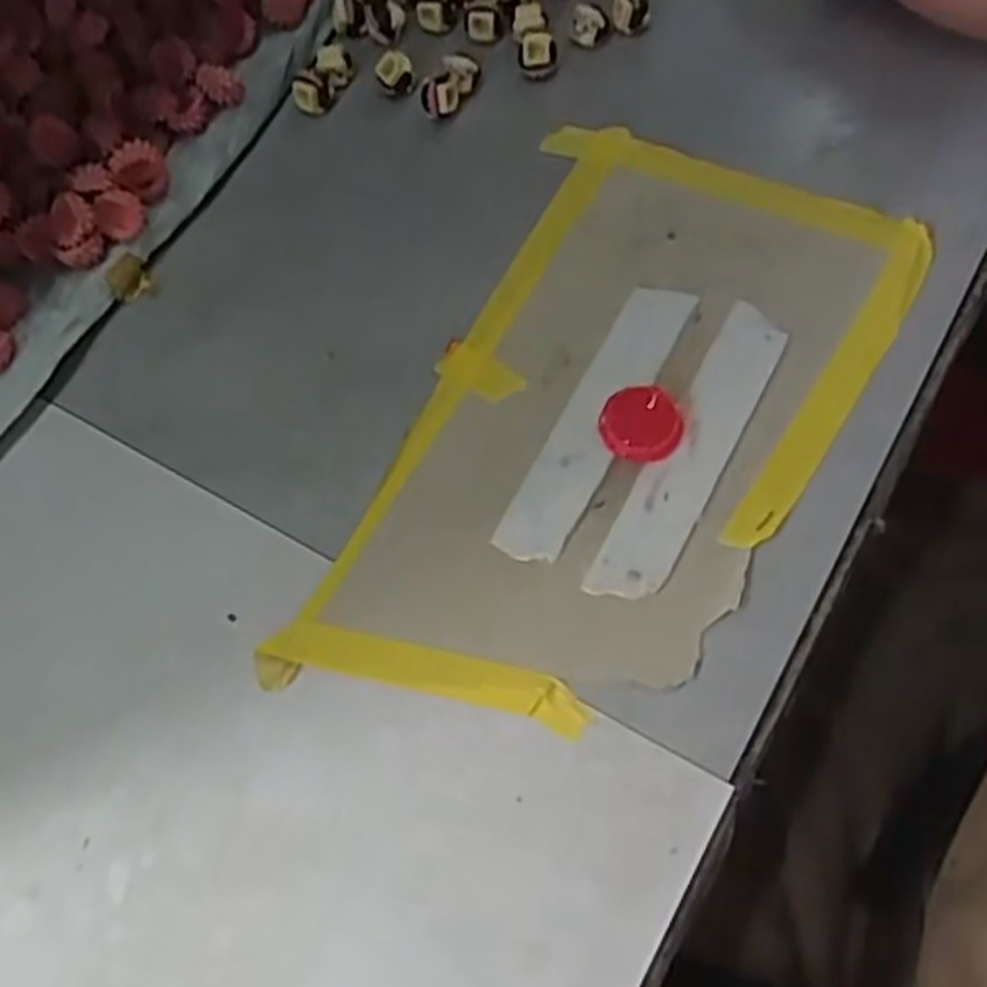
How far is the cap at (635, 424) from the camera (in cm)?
33.2
